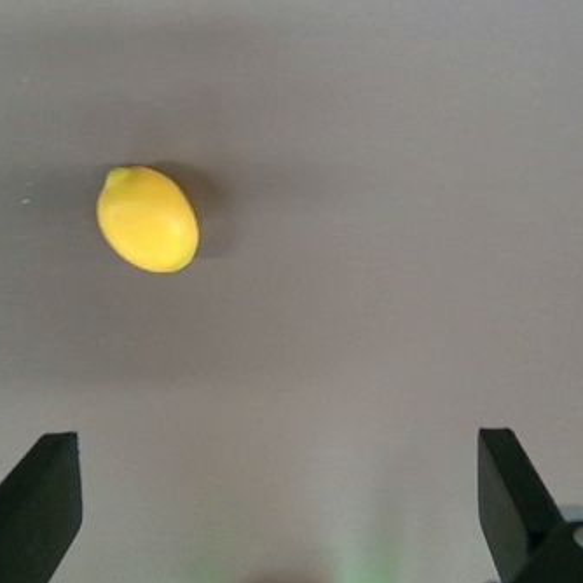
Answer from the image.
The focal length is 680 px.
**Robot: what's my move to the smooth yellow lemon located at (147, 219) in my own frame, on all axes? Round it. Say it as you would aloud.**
eleven centimetres to the left, one centimetre up and thirty-three centimetres forward

